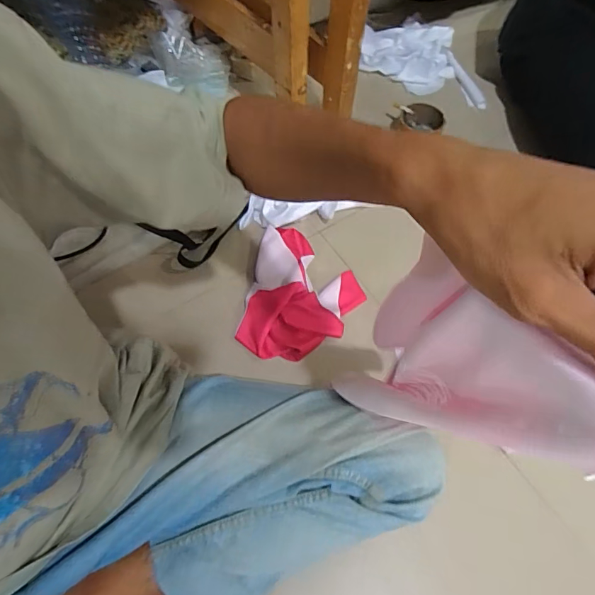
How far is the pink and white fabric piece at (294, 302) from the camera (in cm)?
64.0
